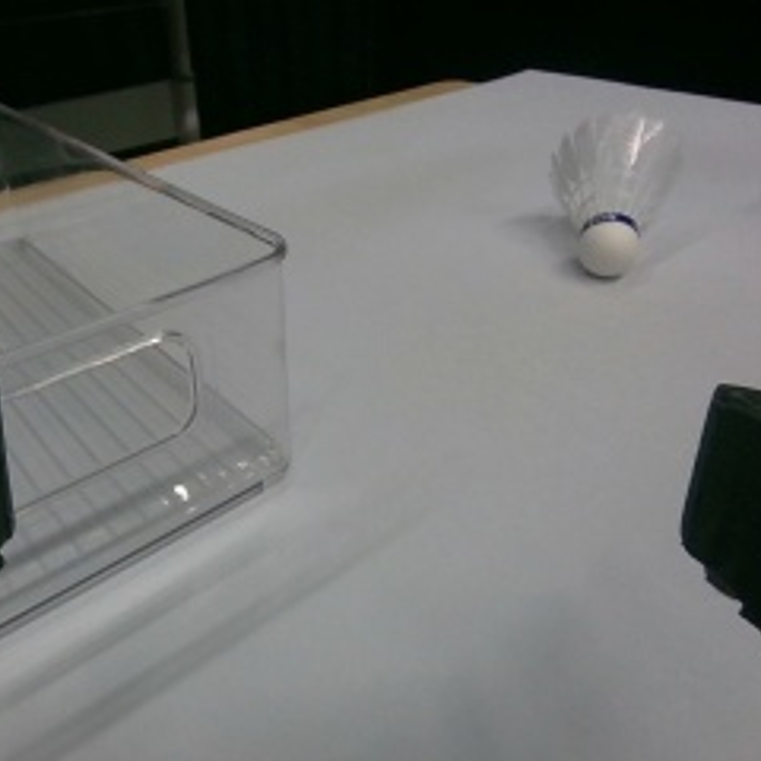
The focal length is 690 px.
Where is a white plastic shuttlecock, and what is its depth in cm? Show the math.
Location: (616, 160)
Edges: (553, 163), (654, 210)
Size in the image = √((654 − 553)² + (210 − 163)²) = 111 px
Real size ≈ 5.4 cm
Distance from the camera = focal length × real size ÷ size in the image = 690 × 5.4 ÷ 111 = 33.6 cm
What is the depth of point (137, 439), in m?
0.237
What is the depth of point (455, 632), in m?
0.172
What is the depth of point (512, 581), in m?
0.184
